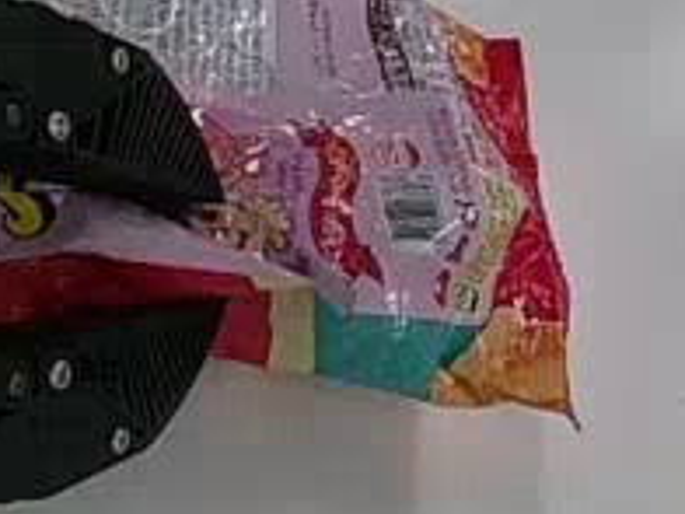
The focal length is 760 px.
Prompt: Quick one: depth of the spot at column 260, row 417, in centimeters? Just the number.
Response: 23.6

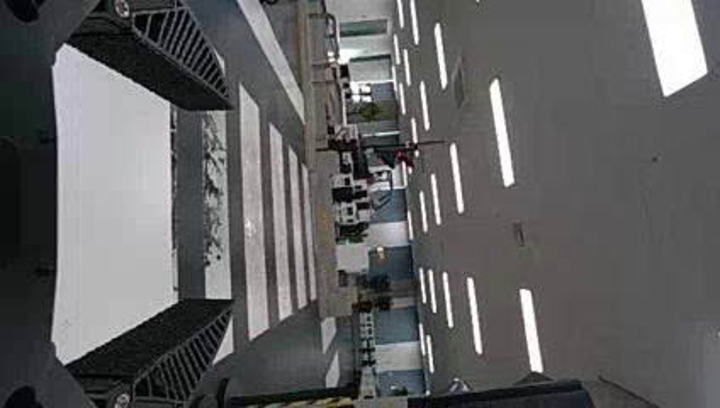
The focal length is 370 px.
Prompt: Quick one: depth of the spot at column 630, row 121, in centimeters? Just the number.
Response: 222.4

